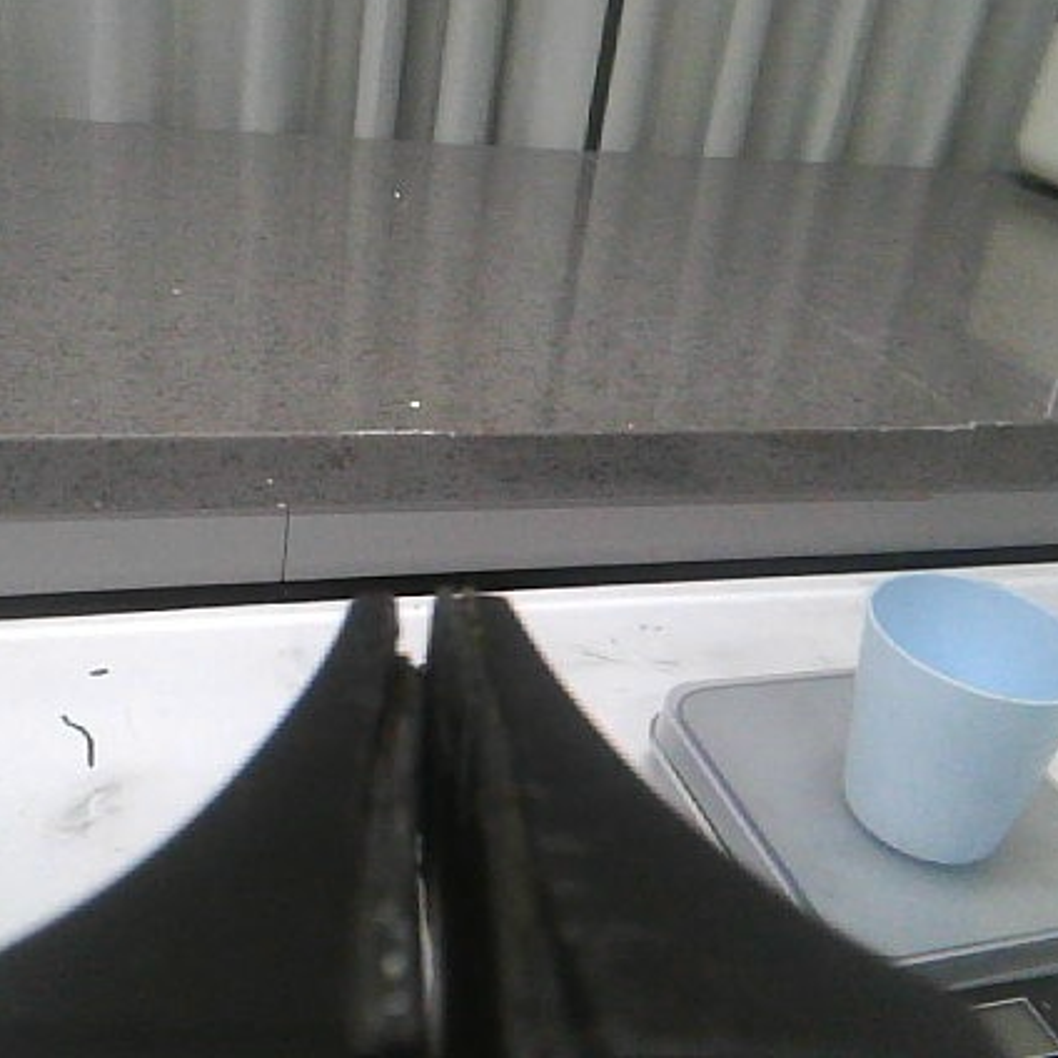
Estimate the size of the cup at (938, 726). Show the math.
True span ≈ 10.1 cm
Opposite edges: (882, 839), (1007, 589)
Span in pixels = √((1007 - 882)² + (839 - 589)²) = 280 px
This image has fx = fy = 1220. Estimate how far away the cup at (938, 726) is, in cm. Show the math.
Depth = focal length × true span / span in pixels = 1220 × 10.1 / 280 = 44.0 cm
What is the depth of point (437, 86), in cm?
121.5
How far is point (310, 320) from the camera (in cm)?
71.8
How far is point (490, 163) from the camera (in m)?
1.155
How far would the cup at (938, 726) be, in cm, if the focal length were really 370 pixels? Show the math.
Depth = focal length × true span / span in pixels = 370 × 10.1 / 280 = 13.3 cm
